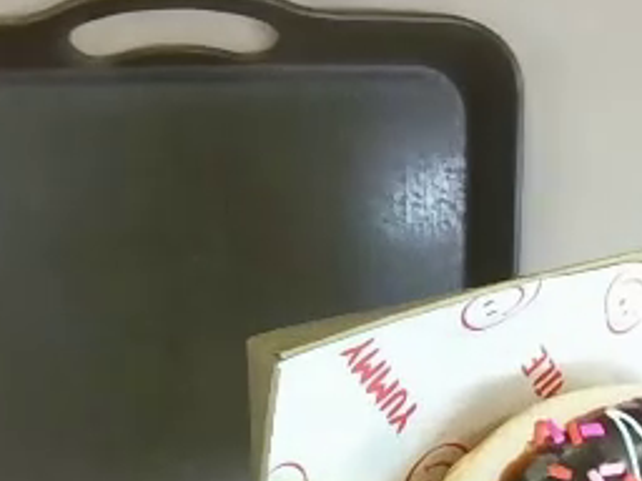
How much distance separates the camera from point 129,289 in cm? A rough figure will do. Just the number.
38

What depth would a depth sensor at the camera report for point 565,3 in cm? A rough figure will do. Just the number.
39

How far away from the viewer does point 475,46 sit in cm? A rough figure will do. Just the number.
37

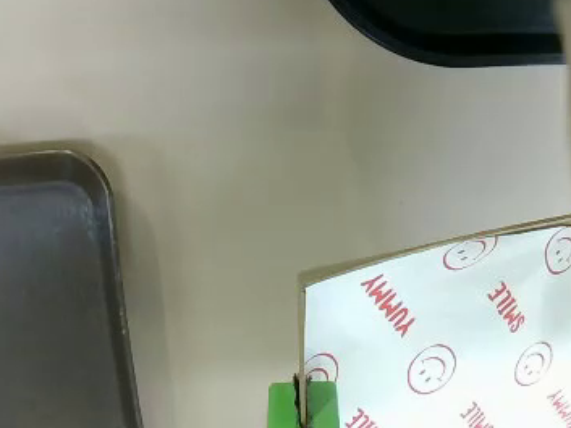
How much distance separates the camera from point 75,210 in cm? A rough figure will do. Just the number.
34

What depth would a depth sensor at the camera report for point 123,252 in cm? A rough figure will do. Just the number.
35

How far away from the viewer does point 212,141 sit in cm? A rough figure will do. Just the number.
34

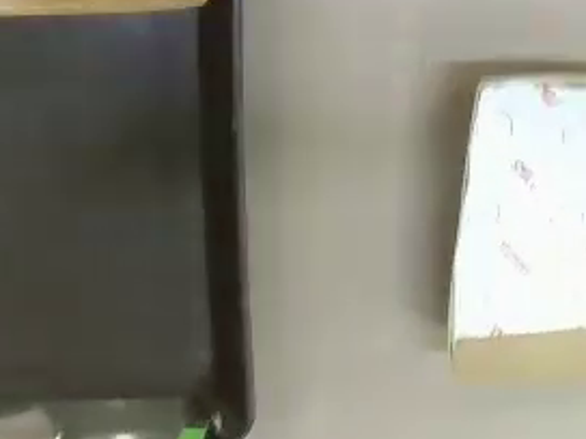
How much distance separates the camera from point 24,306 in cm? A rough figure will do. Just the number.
36

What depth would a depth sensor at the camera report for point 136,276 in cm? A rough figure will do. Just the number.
35

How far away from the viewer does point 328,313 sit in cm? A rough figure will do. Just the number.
37

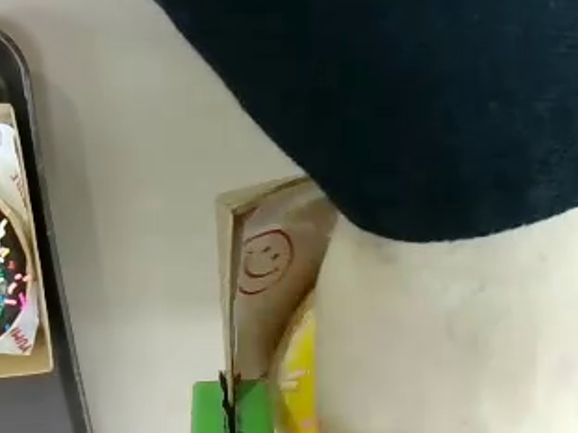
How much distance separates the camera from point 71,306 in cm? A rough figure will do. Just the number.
36

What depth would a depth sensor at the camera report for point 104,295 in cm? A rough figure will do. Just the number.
36

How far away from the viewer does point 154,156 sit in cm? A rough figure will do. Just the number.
34

